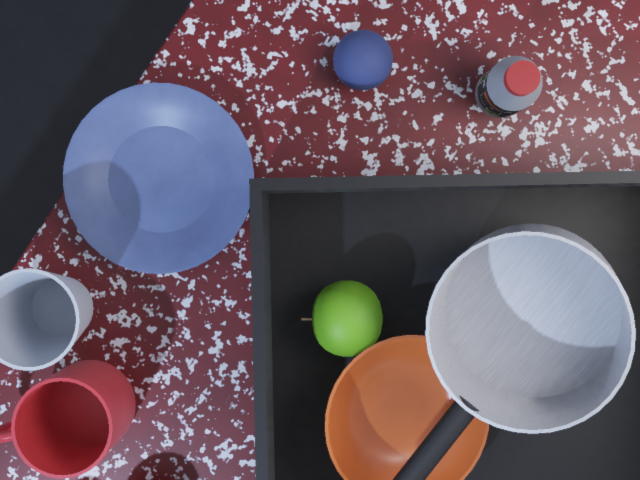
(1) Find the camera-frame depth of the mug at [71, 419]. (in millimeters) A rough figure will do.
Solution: Judging by eye, the mug at [71, 419] is 959 millimetres from the camera.
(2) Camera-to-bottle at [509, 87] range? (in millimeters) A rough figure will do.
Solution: The bottle at [509, 87] appears at a camera distance of 844 millimetres.
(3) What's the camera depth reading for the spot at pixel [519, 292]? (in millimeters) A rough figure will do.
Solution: From the viewpoint of this photo, the spot at pixel [519, 292] is 889 millimetres away.
